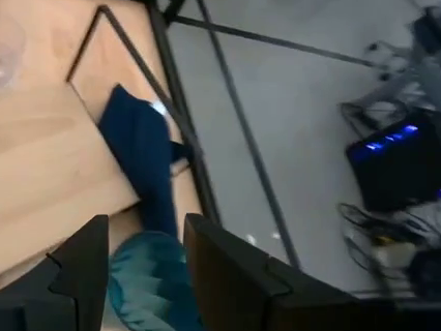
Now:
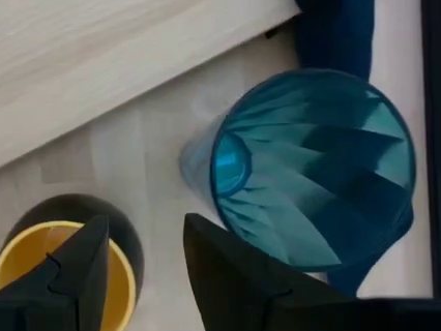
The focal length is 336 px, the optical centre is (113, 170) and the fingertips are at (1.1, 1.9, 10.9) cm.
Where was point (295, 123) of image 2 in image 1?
[145, 262]
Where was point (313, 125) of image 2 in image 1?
[155, 262]
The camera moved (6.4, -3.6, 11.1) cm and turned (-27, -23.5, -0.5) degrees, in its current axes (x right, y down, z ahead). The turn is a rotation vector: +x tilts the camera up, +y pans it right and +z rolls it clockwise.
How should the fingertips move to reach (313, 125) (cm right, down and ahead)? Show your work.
Same point in image 1: (155, 262)
Lens distortion: small
Without the rotation = (155, 262) rotated by (27, 23.5, 0.5) degrees = (312, 101)
Parallax in y = 101 - 125 = -24 px
Pixels from centre = 101 - 170 = -69 px
Depth = (focal length × move down - pixels from centre × move ahead) / parallax = (336 × (-3.6) - (-69) × 11.1) / (-24) = (-1209.6 - (-765.9)) / (-24) = -443.7 / (-24) = 18.5 cm
Right of the camera = (x - centre x) × depth / focal length = (313 - 113) × 18.5 / 336 = 11.0 cm
Down from the camera = (y - centre y) × depth / focal length = (125 - 170) × 18.5 / 336 = -2.5 cm
Offset = (right, down, depth) - fingertips = (11.0, -2.5, 18.5) - (1.1, 1.9, 10.9) = (9.9, -4.4, 7.6) cm
Between the fingers? no
